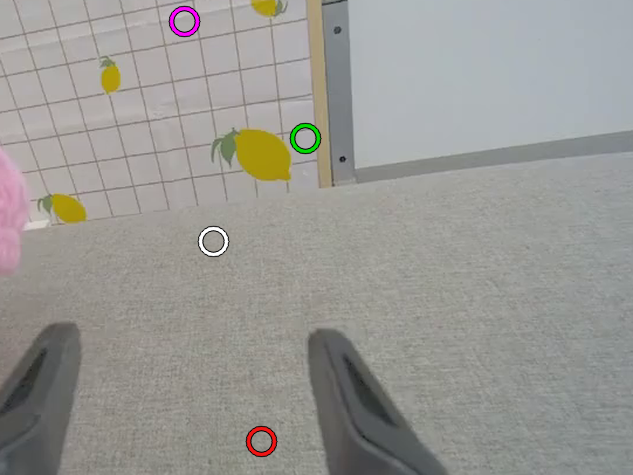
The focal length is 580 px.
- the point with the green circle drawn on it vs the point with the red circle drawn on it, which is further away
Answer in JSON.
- {"result": "point with the green circle drawn on it"}
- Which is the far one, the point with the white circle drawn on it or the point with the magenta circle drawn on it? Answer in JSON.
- {"result": "point with the magenta circle drawn on it"}
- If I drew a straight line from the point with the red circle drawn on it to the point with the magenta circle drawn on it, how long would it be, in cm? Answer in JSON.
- {"result_cm": 70.0}
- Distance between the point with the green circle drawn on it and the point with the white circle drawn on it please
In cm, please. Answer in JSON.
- {"result_cm": 55.3}
